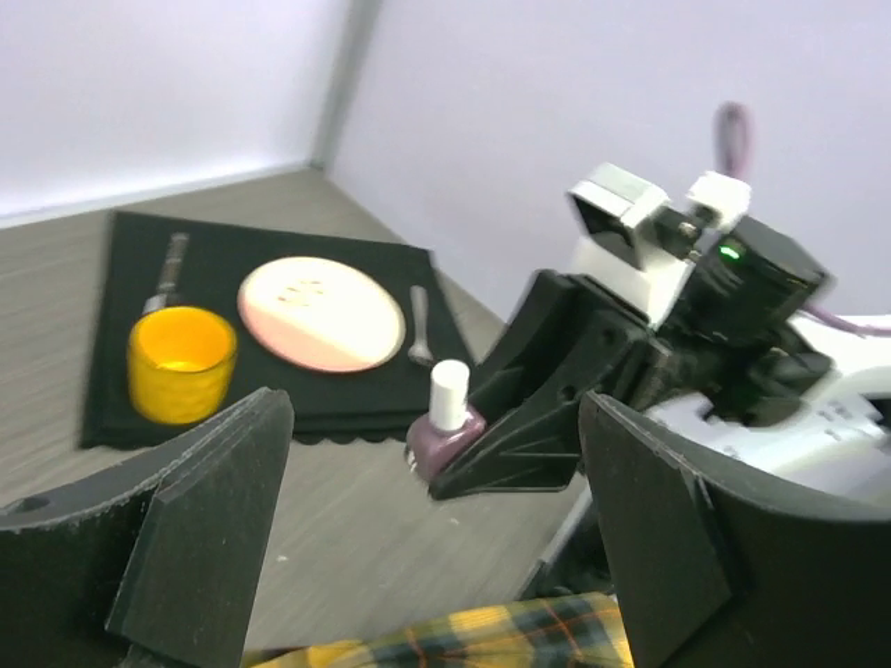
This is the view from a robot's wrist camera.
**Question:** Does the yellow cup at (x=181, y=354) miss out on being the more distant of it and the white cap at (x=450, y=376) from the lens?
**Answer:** no

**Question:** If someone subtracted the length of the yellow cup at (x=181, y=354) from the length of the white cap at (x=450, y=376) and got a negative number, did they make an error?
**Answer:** no

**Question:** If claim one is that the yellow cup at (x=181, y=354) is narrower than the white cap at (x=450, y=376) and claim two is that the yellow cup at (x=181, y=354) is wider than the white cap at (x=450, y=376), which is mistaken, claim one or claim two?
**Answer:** claim one

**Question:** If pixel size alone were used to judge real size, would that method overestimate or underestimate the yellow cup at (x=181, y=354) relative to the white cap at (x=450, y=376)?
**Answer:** underestimate

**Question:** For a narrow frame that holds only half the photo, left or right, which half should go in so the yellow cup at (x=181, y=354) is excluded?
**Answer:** right

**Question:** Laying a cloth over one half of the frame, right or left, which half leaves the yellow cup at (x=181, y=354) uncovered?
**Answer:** right

